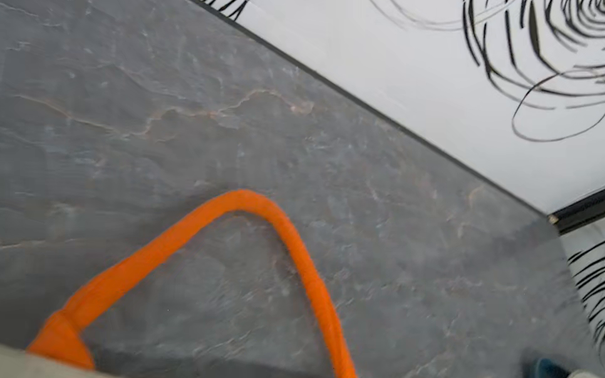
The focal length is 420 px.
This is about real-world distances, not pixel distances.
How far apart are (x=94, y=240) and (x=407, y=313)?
0.885ft

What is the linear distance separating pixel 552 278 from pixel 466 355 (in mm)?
271

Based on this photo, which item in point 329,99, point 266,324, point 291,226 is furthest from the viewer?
point 329,99

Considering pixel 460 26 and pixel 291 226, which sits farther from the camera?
pixel 460 26

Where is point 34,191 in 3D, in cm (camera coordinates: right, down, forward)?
(-15.6, 0.2, 24.4)

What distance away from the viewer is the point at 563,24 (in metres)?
0.468

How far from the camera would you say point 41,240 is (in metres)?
0.235

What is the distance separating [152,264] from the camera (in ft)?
0.828

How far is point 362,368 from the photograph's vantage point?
32.6 centimetres

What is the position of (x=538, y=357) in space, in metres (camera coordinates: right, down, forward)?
(0.256, 0.172, 0.454)

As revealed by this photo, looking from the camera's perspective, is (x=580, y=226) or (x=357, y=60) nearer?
(x=357, y=60)

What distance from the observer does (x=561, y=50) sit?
19.35 inches

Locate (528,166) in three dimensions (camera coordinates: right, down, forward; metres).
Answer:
(0.344, -0.031, 0.640)

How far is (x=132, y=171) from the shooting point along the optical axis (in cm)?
28.7

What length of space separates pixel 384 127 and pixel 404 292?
7.69 inches

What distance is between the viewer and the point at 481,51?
1.626 feet

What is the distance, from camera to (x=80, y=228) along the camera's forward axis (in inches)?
9.84

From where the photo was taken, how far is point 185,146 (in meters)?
0.322

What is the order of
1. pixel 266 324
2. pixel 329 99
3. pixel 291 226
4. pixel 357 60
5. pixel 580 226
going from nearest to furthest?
pixel 266 324, pixel 291 226, pixel 329 99, pixel 357 60, pixel 580 226

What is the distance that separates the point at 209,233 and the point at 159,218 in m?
0.036

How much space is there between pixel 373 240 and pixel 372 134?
0.434 feet

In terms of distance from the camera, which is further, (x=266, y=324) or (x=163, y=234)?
(x=266, y=324)

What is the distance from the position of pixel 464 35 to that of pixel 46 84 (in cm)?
41.9
